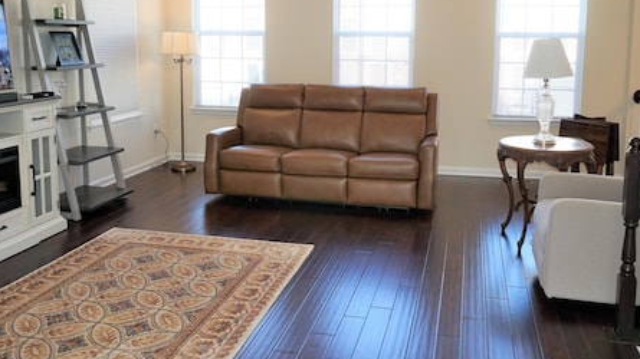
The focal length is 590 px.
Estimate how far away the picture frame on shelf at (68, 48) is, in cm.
490.2
